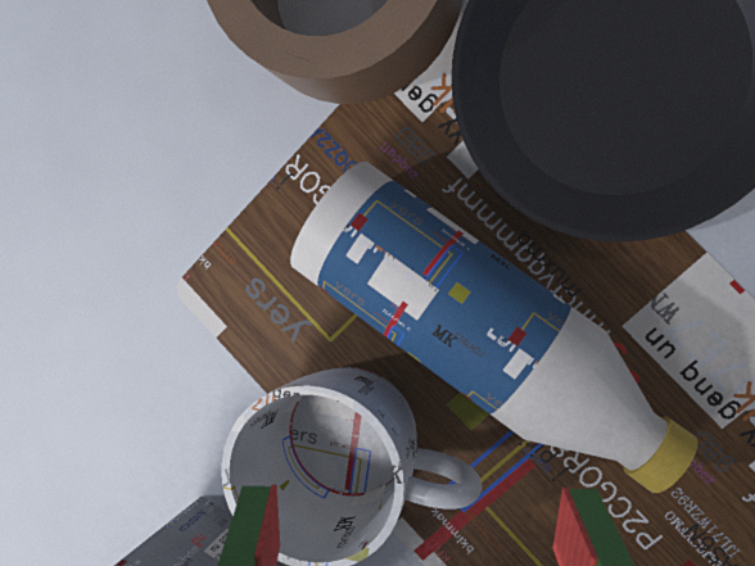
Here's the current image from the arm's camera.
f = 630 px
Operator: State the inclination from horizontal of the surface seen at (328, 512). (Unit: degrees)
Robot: Roughly 84°
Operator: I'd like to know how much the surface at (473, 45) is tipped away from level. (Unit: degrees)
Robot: Roughly 29°
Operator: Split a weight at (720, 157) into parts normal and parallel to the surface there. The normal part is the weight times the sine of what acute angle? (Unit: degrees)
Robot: Roughly 62°
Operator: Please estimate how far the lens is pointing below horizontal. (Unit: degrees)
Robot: Roughly 77°
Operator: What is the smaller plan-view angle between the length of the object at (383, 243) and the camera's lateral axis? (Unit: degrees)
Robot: Roughly 35°
